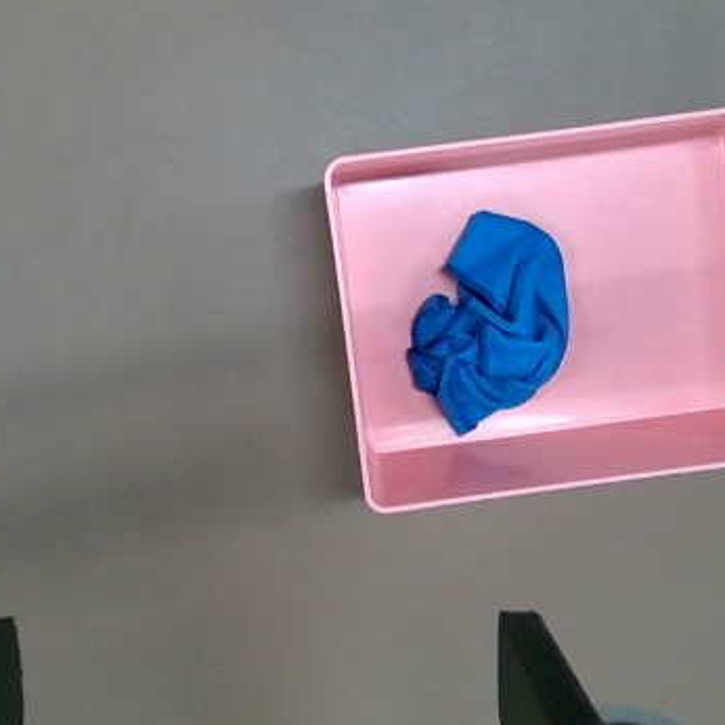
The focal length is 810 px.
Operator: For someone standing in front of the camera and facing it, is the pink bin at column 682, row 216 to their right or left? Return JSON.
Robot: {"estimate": "left"}
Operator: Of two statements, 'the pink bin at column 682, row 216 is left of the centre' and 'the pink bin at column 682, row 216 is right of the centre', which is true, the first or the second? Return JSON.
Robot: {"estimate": "the second"}
